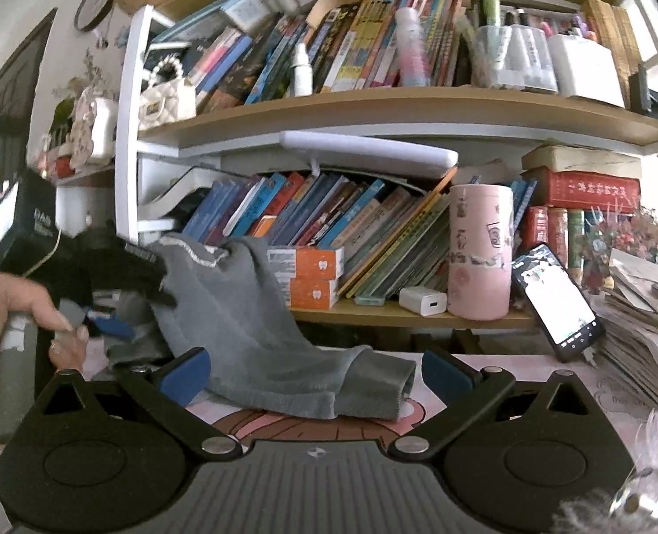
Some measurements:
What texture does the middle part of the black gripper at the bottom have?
Parallel ridges
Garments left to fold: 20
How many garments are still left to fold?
20 garments
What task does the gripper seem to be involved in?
Handling a grey garment on a desk
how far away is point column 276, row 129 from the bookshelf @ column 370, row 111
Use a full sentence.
The real-world distance between the bookshelf @ column 370, row 111 and point column 276, row 129 is approximately 6.5 in.
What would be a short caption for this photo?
Gripper at a cluttered desk with bookshelves
